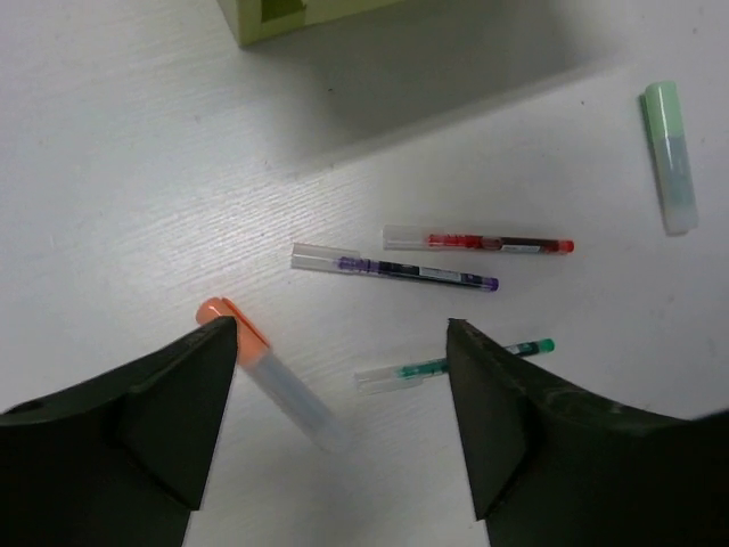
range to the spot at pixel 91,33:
275 mm.
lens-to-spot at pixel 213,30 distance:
291 mm.
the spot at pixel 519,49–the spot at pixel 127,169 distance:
296 mm.
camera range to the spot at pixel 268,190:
287 mm.
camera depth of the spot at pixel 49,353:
251 mm.
